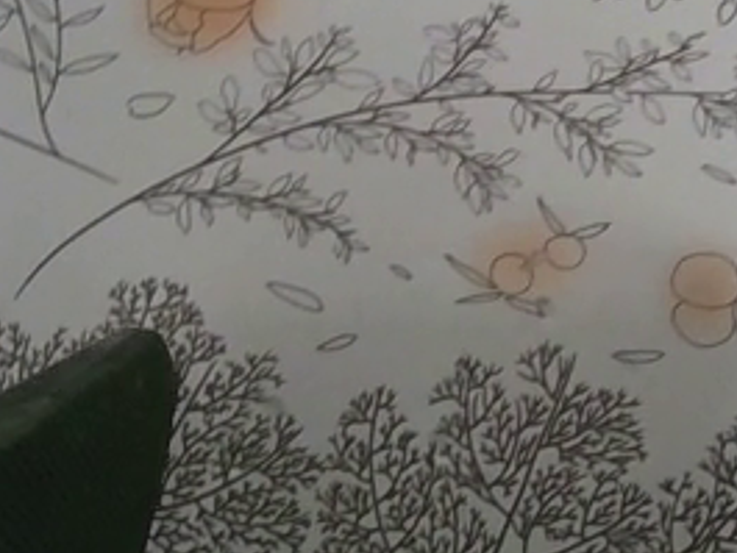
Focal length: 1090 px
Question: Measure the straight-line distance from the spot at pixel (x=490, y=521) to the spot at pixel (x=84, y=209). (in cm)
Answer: 7.9 centimetres.

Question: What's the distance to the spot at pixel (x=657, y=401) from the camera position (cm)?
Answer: 16.4 centimetres.

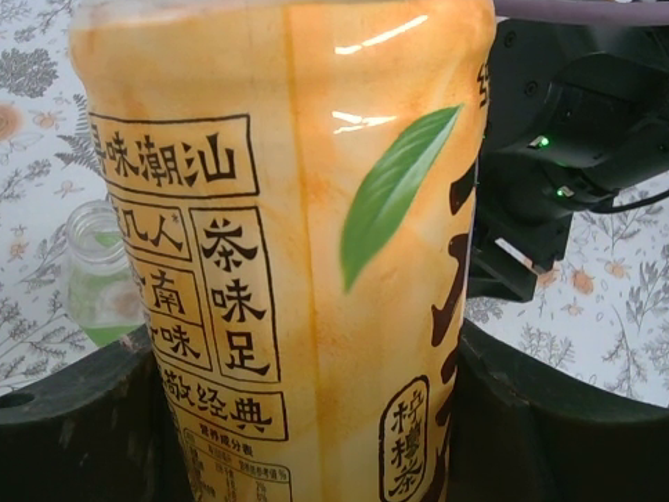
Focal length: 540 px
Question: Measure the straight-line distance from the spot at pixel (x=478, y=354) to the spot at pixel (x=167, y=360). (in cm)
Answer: 5.5 centimetres.

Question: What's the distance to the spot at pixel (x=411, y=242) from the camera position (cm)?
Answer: 8.0 centimetres.

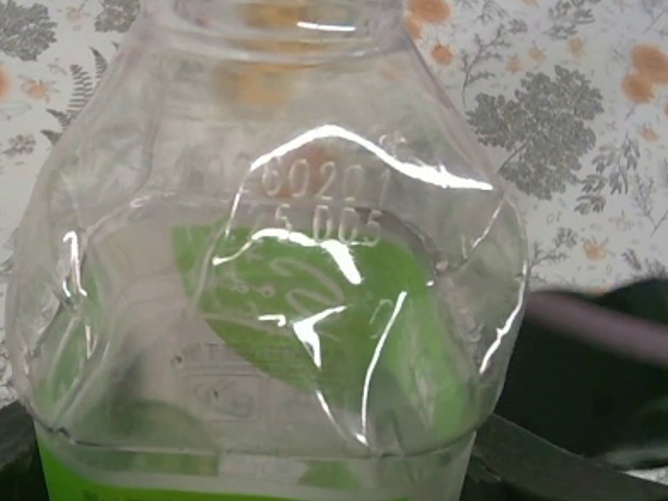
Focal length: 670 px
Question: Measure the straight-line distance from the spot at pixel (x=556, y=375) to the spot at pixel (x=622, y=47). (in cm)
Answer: 53.7 centimetres.

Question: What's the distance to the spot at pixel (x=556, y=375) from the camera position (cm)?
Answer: 22.2 centimetres.

